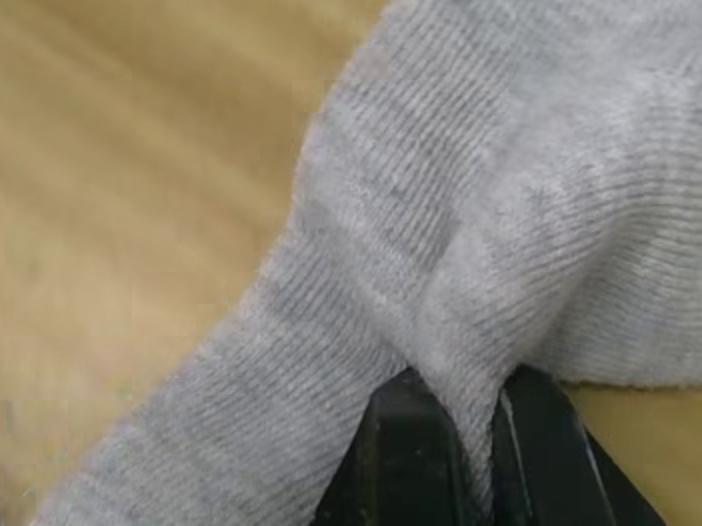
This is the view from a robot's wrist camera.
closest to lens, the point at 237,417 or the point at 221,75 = the point at 237,417
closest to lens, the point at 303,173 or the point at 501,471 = the point at 501,471
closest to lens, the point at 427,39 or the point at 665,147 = the point at 665,147
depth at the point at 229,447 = 3.7 inches
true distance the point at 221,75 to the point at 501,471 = 3.0 inches
